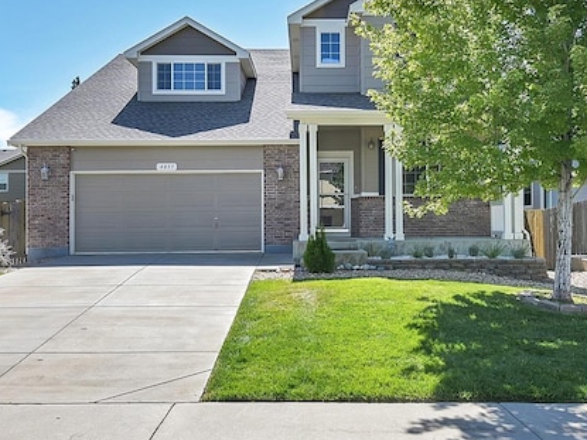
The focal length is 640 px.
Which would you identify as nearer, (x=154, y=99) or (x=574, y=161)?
(x=574, y=161)

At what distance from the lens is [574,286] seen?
12739mm

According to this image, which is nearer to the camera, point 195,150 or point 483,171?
point 483,171

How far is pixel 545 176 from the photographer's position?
9.00 meters

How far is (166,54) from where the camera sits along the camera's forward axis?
1887 centimetres

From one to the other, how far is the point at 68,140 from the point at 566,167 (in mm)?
12745

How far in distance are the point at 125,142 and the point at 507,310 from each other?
11596mm

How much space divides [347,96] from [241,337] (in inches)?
390

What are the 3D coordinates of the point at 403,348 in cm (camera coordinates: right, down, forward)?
(126, 146, 732)

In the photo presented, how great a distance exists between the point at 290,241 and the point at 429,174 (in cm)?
828

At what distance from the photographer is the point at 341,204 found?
18075 millimetres

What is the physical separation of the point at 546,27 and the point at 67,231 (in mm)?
13662

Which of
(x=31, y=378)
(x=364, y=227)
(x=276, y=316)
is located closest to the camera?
(x=31, y=378)

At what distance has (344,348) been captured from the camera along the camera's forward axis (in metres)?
7.31

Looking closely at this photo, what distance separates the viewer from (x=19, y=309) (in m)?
9.97

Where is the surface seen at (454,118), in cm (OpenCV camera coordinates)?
(228, -144, 892)

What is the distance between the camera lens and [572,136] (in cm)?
862

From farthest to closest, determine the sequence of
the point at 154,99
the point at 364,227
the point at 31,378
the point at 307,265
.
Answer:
the point at 154,99, the point at 364,227, the point at 307,265, the point at 31,378

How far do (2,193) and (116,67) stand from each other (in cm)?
1625

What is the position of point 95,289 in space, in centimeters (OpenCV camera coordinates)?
(-349, 122, 1143)

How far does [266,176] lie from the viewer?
1731cm

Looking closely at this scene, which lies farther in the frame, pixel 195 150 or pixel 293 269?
pixel 195 150

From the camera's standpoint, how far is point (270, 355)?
282 inches
